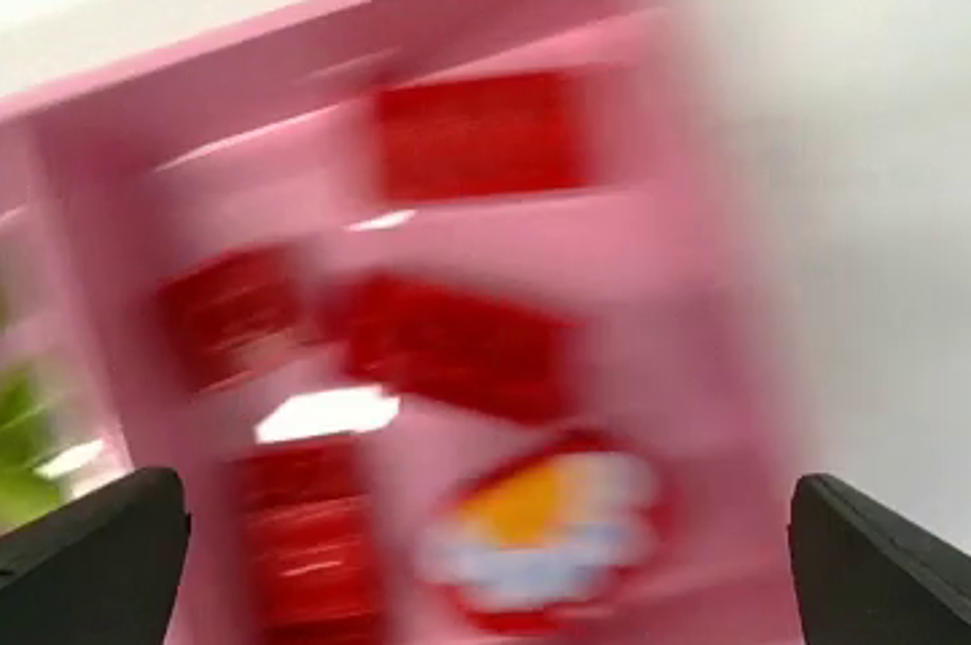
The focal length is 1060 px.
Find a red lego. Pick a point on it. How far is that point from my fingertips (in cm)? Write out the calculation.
Where the fingertips would meet: pixel (482, 499), depth ≈ 14.9 cm
Red lego: pixel (490, 135), depth ≈ 28.3 cm
Ahead = object depth - fingertip depth = 28.3 - 14.9 = 13.4 cm
Right of the fingertips ≈ -0.3 cm
Down from the fingertips ≈ -8.0 cm
Straight-line distance = sqrt(ahead^2 + right^2 + down^2) = sqrt(13.4^2 + (-0.3)^2 + (-8.0)^2) = 15.6 cm
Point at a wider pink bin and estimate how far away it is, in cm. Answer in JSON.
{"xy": [98, 184], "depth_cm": 28.9}
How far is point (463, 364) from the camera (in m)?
0.278
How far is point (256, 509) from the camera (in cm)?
28.8
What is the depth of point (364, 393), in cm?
29.9
